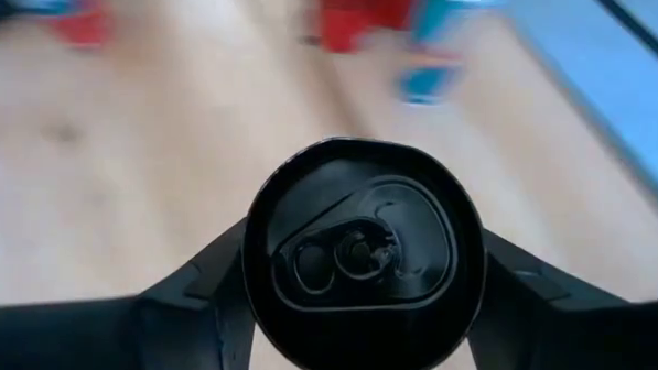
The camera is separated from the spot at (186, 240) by 362 millimeters.
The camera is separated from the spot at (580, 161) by 340 millimeters.
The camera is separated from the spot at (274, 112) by 408 millimeters.
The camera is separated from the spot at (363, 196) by 92 millimeters.
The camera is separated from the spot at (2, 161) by 391 millimeters.
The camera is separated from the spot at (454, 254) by 85 millimeters.
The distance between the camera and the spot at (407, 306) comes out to 83 millimeters.
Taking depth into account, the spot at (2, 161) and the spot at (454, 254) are 503 millimeters apart.
